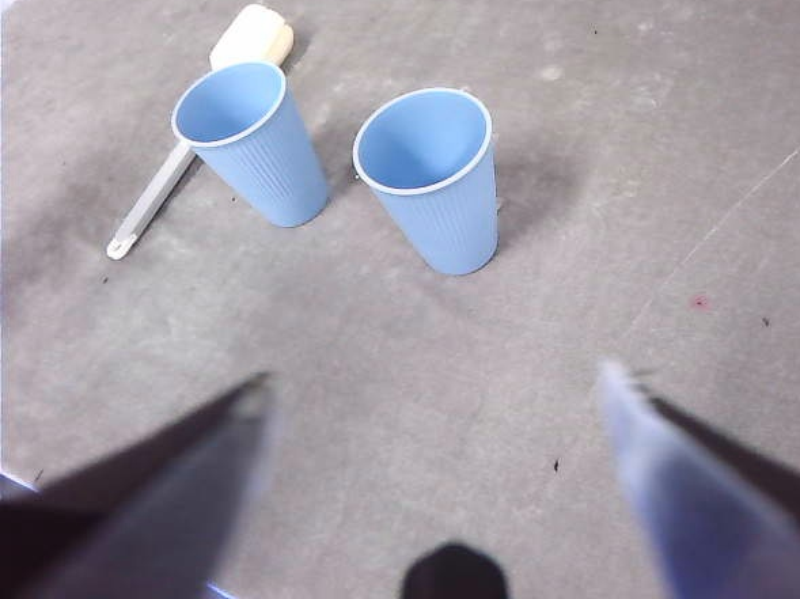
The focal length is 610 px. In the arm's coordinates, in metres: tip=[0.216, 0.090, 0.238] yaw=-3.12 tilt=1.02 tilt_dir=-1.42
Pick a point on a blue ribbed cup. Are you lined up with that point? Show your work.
Blue ribbed cup: at (237, 117)
Where the gripper would land, going straight down: (529, 584)
Offset right in the picture ≈ -0.188 m
Offset up in the picture ≈ 0.303 m
Picture right, in the arm's axes = (cos(yaw), sin(yaw)) = (cos(-3.12), sin(-3.12)) = (-1.000, -0.022)
Picture up, in the arm's axes = (-sin(yaw), cos(yaw)) = (0.022, -1.000)
Move = offset right · picture right + offset up · picture up = -0.188 · (-1.000, -0.022) + 0.303 · (0.022, -1.000) = (0.195, -0.299) m
Goal = tip + move = (0.216, 0.090) + (0.195, -0.299) = (0.411, -0.209) m
Distance to move = √(0.195² + (-0.299)²) = 0.357 m
Lined up (within 0.02 m)? 0.357 ≥ 0.02, so no
